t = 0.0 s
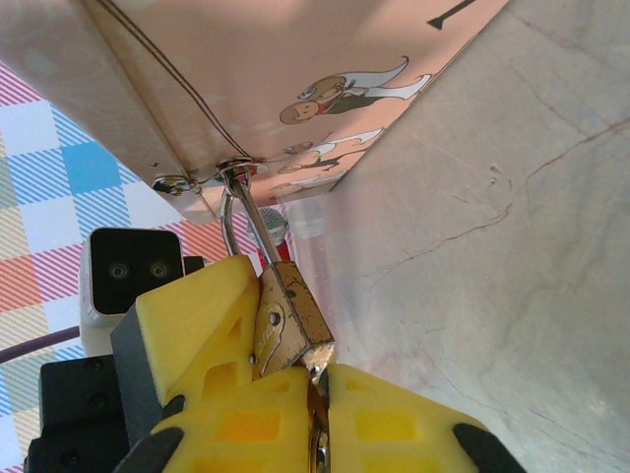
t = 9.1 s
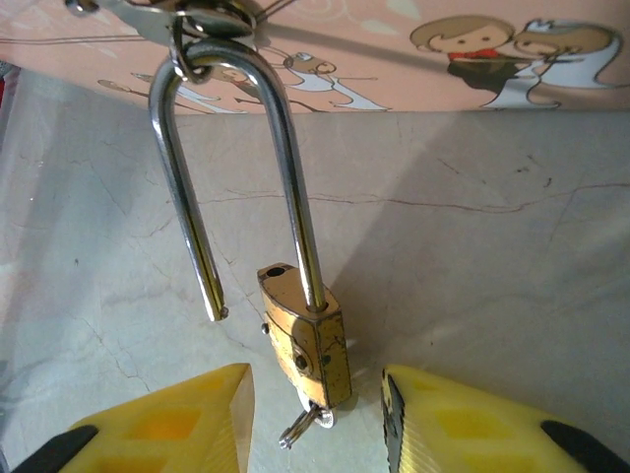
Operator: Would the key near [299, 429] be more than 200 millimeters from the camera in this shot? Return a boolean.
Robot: false
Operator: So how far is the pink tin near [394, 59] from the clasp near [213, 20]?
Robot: roughly 33 millimeters
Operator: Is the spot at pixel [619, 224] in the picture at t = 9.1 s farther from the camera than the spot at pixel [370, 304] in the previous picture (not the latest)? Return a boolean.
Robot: false
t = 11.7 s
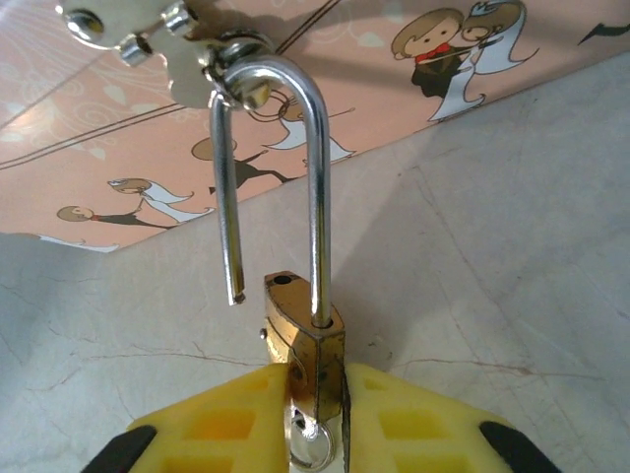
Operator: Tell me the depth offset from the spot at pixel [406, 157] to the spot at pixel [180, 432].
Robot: roughly -50 millimeters
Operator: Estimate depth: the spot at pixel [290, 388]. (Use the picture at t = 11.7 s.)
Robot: roughly 94 millimeters
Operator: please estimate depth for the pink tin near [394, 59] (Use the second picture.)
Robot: roughly 71 millimeters
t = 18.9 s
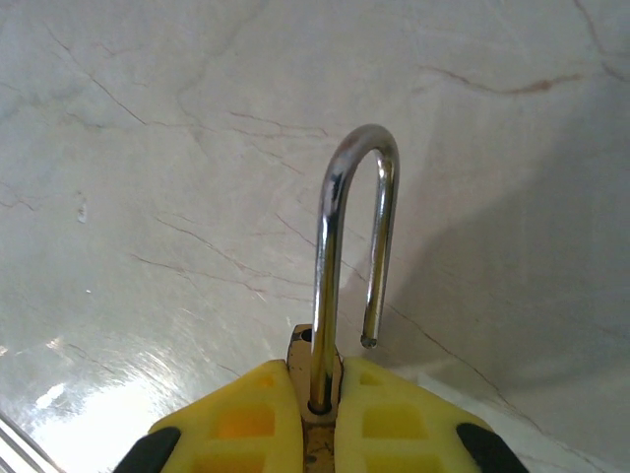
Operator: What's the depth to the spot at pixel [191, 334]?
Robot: roughly 139 millimeters
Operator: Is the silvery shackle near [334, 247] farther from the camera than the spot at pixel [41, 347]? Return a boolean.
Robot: false
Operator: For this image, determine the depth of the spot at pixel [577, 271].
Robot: roughly 77 millimeters
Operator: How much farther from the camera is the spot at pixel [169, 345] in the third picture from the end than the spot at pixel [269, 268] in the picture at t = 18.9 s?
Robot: 44 millimeters
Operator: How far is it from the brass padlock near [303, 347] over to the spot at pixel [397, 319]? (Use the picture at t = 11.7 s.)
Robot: roughly 31 millimeters
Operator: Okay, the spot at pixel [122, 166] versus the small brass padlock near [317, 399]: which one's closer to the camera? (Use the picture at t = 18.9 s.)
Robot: the small brass padlock near [317, 399]
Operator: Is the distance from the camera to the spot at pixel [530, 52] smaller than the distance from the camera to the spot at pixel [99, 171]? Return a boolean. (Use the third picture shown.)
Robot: true
